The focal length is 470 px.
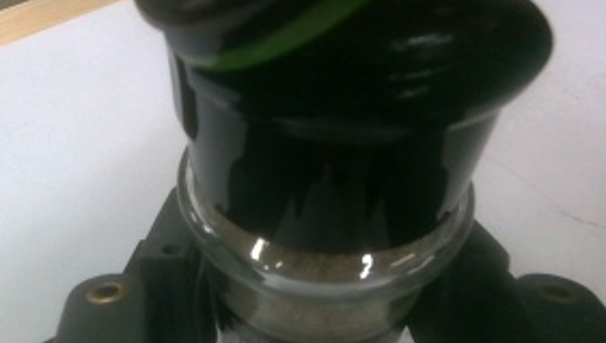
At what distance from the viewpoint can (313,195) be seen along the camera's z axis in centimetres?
4.8

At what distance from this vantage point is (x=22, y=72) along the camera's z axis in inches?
9.08

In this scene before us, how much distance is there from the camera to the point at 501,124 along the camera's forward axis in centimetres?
22.0

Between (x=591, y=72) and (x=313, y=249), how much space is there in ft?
0.866

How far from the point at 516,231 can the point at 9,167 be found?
0.635 feet

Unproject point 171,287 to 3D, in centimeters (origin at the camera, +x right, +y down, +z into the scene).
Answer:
(-2.0, 1.8, 6.9)

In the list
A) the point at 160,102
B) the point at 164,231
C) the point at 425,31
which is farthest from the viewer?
the point at 160,102

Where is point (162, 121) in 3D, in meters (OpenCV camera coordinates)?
(-0.063, -0.022, 0.207)

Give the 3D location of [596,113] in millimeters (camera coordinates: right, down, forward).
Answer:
(136, -27, 232)

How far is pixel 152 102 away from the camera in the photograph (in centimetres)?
21.7

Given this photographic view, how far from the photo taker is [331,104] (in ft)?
0.132

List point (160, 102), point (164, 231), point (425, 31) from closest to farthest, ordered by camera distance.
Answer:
point (425, 31)
point (164, 231)
point (160, 102)

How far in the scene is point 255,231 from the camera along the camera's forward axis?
0.054 metres

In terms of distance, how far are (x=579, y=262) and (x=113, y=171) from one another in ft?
0.557

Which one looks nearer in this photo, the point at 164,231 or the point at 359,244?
the point at 359,244

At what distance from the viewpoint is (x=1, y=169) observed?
17.6 centimetres

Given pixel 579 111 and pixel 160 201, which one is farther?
pixel 579 111

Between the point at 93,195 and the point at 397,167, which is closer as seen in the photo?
the point at 397,167

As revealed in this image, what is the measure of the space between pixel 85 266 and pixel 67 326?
0.323 ft

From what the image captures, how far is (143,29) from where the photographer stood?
10.78 inches

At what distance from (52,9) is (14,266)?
272 millimetres

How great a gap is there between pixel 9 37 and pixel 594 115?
352mm

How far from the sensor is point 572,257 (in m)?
0.163
